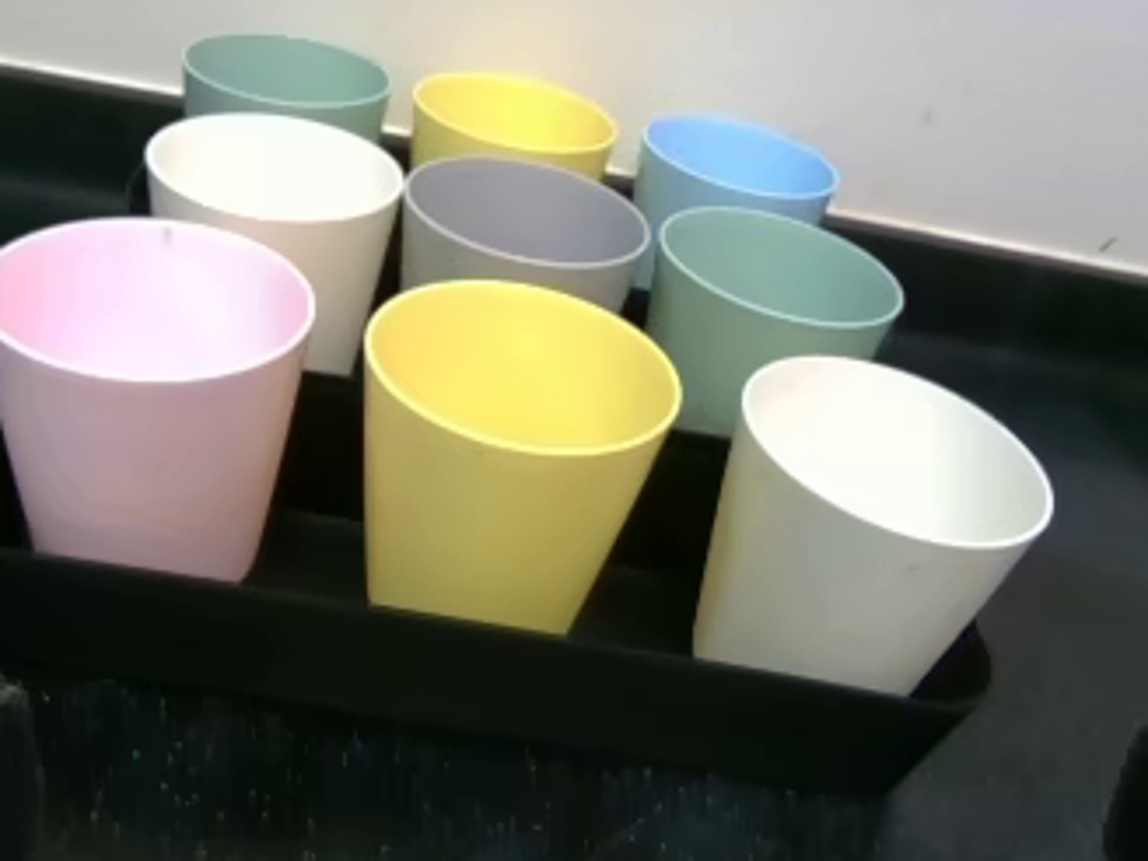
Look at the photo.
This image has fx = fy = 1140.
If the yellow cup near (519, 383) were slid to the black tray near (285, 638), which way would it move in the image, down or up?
down

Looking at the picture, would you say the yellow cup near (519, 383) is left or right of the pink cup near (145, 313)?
right

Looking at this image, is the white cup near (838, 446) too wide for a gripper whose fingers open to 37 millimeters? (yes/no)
yes

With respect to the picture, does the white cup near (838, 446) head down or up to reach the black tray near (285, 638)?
down

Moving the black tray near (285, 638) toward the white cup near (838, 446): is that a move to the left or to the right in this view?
right

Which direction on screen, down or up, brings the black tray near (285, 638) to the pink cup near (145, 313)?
up

